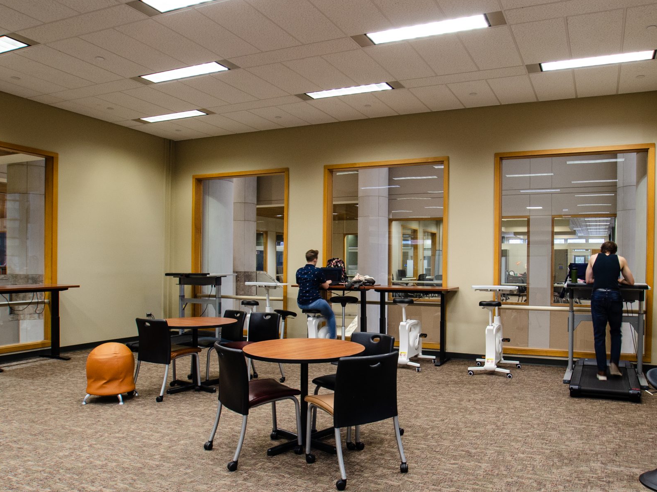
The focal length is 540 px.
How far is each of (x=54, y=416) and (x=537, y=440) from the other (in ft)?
13.7

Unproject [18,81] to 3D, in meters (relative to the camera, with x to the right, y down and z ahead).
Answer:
(-3.89, -2.09, 7.26)

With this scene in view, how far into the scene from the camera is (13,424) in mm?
4821

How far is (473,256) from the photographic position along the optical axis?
25.1ft

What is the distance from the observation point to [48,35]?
5762mm

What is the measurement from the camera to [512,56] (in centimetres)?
573

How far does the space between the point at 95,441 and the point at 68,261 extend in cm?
483

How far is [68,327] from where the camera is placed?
335 inches

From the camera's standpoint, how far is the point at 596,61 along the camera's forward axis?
5.76 metres

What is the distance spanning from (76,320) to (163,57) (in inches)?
176

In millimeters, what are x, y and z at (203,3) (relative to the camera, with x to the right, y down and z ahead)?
(-1083, -2138, 4877)

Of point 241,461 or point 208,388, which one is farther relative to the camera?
point 208,388

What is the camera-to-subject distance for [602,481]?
3282mm

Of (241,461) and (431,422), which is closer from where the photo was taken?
(241,461)

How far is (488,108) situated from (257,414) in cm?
532

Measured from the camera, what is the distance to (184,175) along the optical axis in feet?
33.6

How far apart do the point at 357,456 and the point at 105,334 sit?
21.0ft

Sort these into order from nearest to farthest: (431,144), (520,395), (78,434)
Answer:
(78,434) → (520,395) → (431,144)

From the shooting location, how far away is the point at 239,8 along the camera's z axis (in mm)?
4925

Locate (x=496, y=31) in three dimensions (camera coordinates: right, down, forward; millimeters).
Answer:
(1654, -2109, 5143)

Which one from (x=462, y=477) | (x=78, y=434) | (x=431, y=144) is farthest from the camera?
(x=431, y=144)

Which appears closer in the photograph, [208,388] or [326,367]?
[208,388]

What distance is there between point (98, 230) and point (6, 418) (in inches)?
173
